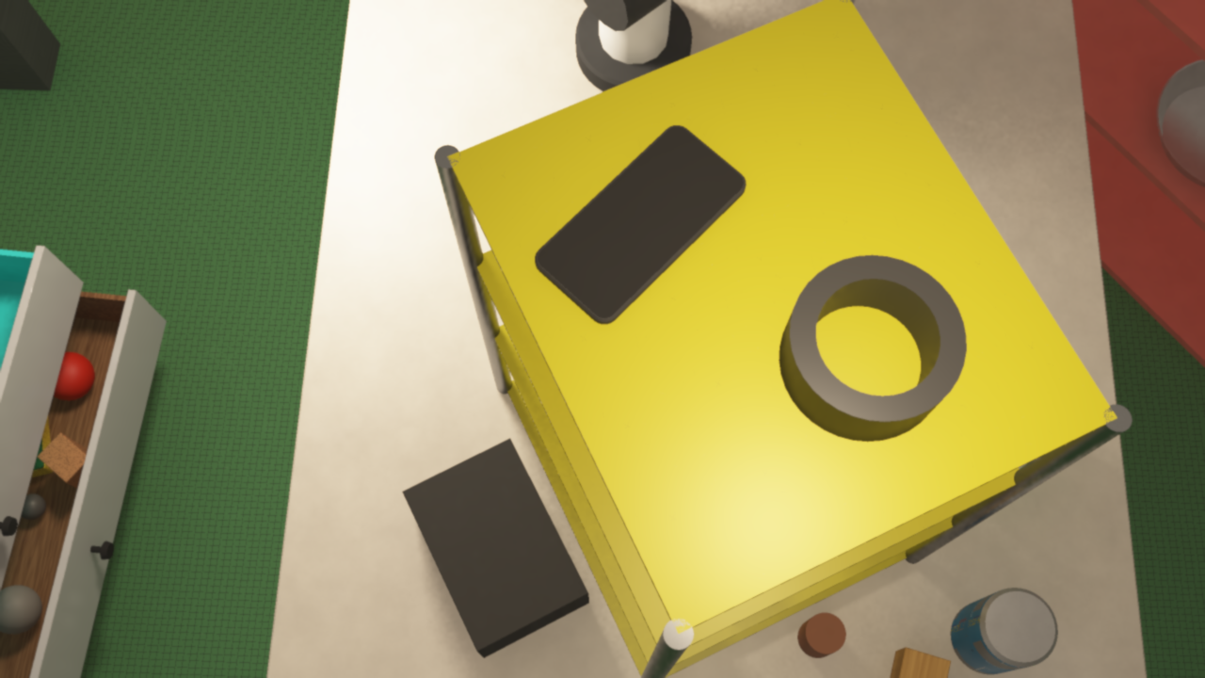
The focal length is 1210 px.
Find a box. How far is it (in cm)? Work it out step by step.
Location: (496, 548)
Edge pixels: (454, 465), (536, 630)
Span in pixels = √((536 − 454)² + (630 − 465)²) = 184 px
Physical span ≈ 18.4 cm
Depth = focal length × physical span / span in pixels = 1210 × 18.4 / 184 = 121.0 cm
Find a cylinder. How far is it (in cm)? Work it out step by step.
Location: (822, 635)
Edge pixels: (799, 646), (843, 624)
Span in pixels = √((843 − 799)² + (646 − 624)²) = 49 px
Physical span ≈ 4.9 cm
Depth = focal length × physical span / span in pixels = 1210 × 4.9 / 49 = 121.0 cm
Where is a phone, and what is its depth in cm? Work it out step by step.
Location: (639, 224)
Edge pixels: (566, 295), (713, 151)
Span in pixels = √((713 − 566)² + (295 − 151)²) = 206 px
Physical span ≈ 14.4 cm
Depth = focal length × physical span / span in pixels = 1210 × 14.4 / 206 = 84.6 cm
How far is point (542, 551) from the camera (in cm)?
120.1
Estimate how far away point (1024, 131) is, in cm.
144.5
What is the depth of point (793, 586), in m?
0.910
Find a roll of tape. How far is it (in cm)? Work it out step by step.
Location: (893, 298)
Edge pixels: (805, 415), (934, 278)
Span in pixels = √((934 − 805)² + (415 − 278)²) = 188 px
Physical span ≈ 11.7 cm
Depth = focal length × physical span / span in pixels = 1210 × 11.7 / 188 = 75.3 cm
